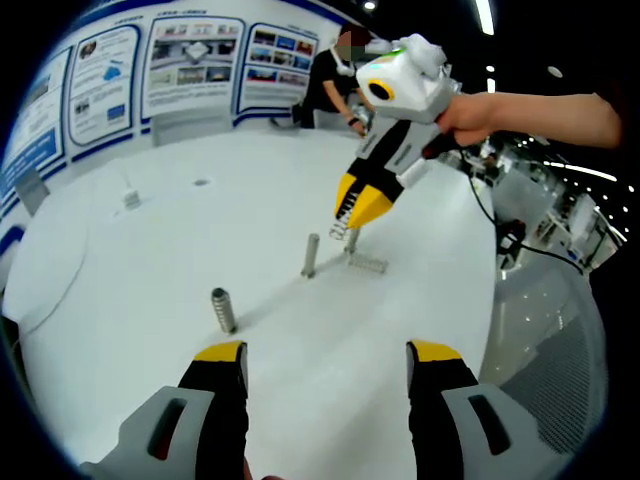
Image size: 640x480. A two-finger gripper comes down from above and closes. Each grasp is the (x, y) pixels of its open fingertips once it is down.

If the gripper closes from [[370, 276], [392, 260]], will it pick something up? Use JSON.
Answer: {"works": true}

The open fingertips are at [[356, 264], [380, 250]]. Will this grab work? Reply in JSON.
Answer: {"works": false, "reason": "slips"}

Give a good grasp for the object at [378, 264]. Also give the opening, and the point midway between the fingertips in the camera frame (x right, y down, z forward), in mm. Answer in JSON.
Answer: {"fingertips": [[373, 276], [388, 259]], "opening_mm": 49, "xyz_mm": [80, 31, 286]}

